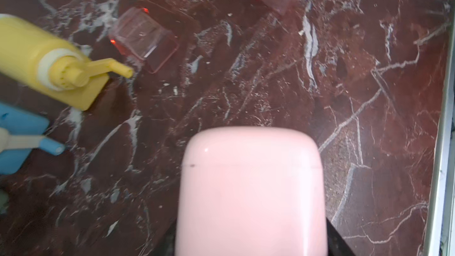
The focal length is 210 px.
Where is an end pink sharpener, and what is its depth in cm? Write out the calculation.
Location: (251, 238)
Edge pixels: (178, 210), (324, 210)
Size in the image = 324 − 178 = 146 px
Actual size ≈ 5.2 cm
Distance = focal length × actual size / size in the image = 210 × 5.2 / 146 = 7.5 cm
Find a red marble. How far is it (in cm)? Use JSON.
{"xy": [334, 70], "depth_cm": 27.8}
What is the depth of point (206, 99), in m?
0.255
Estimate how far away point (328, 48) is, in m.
0.287
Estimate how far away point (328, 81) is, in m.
0.272
